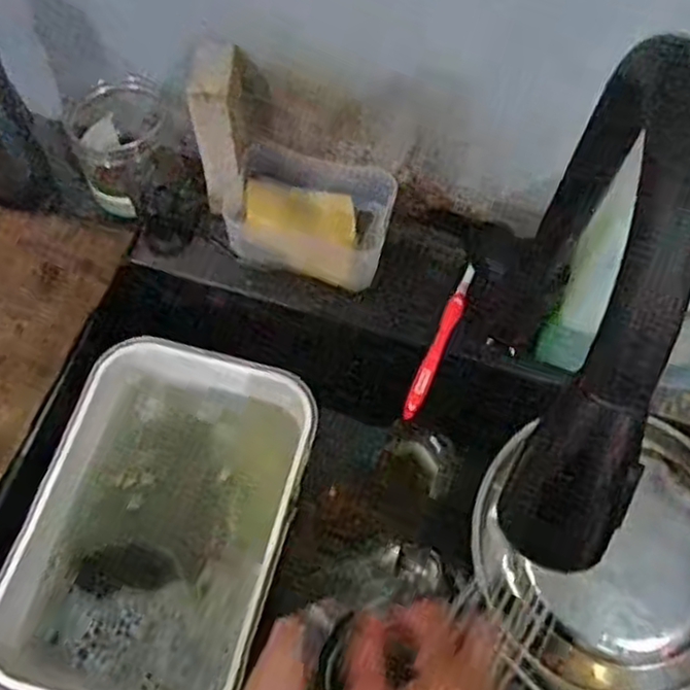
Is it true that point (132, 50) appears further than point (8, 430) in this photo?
Yes

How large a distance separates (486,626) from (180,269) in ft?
1.29

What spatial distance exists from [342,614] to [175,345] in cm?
27.3

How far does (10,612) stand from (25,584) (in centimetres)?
2.2

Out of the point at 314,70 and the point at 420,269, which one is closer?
the point at 314,70

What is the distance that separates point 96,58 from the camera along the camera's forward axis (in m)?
0.66

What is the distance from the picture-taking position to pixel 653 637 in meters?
0.58

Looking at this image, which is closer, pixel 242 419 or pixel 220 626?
pixel 220 626

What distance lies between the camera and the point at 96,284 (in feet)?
2.21

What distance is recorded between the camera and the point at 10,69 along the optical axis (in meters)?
0.60

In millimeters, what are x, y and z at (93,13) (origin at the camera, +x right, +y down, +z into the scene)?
(-225, -296, 637)

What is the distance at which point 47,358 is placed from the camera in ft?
2.10

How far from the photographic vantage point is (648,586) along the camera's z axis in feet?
1.93

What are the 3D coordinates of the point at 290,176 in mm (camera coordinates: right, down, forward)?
(-49, -150, 653)

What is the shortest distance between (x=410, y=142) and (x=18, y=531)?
0.45 m

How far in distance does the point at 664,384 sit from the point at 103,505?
1.582 ft

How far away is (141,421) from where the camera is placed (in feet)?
2.28

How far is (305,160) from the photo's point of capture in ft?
2.13

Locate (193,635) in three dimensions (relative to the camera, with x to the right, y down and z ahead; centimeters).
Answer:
(-12.4, 23.3, 63.9)

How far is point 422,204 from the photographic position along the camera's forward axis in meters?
0.66

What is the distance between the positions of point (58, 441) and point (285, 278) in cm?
23.4
